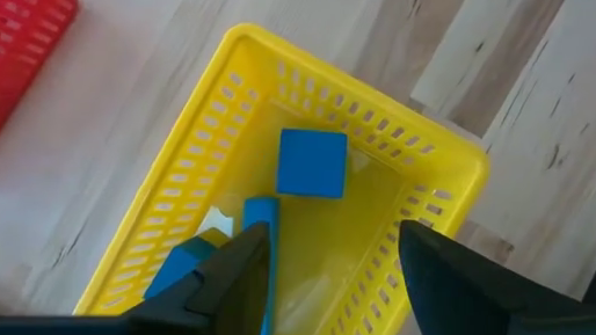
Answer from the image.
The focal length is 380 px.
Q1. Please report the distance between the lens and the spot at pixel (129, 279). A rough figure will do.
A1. 16 centimeters

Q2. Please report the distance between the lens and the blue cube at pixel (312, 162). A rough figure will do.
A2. 17 centimeters

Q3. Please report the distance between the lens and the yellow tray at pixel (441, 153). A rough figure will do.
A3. 15 centimeters

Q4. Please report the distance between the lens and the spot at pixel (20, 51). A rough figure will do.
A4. 19 centimeters

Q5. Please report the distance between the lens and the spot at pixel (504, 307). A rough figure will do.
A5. 6 centimeters

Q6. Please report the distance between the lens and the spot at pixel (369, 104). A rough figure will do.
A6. 15 centimeters

